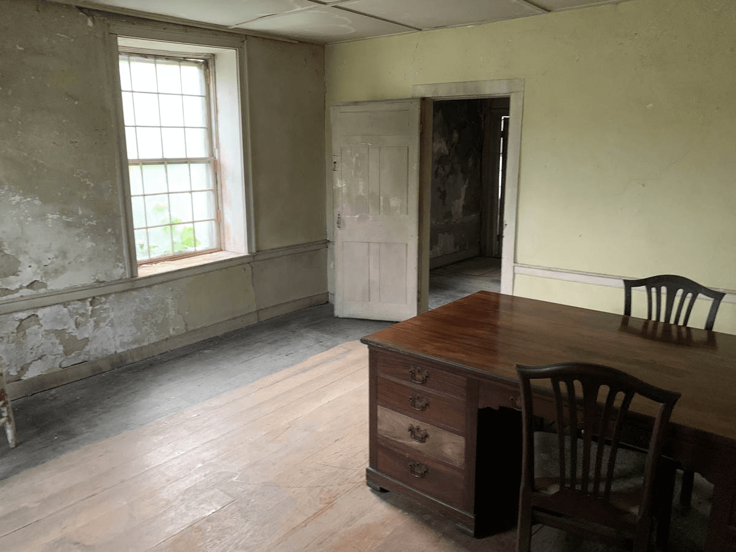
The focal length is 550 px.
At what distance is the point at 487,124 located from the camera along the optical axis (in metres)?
8.54

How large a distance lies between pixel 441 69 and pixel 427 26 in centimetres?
37

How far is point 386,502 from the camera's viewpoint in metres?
2.70

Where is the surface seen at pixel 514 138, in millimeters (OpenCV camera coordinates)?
(1173, -1099, 4410)

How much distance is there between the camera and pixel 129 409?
365cm

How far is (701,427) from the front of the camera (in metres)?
1.74

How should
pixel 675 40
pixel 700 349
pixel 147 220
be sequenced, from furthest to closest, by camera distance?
pixel 147 220
pixel 675 40
pixel 700 349

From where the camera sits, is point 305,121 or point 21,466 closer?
point 21,466

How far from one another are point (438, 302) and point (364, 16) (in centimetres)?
313

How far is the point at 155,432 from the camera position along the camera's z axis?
3.36m

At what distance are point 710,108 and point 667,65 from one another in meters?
0.40

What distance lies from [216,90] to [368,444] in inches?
141

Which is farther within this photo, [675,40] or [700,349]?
[675,40]

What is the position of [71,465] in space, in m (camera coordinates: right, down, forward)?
(-1.63, 1.04, 3.02)

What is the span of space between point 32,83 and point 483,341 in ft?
11.0

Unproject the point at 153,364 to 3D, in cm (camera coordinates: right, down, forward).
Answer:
(-171, 70, 440)

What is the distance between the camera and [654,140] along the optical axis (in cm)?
379

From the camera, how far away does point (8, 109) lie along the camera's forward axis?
354 cm

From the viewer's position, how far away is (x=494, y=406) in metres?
2.20

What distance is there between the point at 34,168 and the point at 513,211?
3538 millimetres

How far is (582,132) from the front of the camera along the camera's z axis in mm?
4082

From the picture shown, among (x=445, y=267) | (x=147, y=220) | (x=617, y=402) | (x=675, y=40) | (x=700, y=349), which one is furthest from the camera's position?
(x=445, y=267)

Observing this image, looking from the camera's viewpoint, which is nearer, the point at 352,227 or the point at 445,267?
the point at 352,227
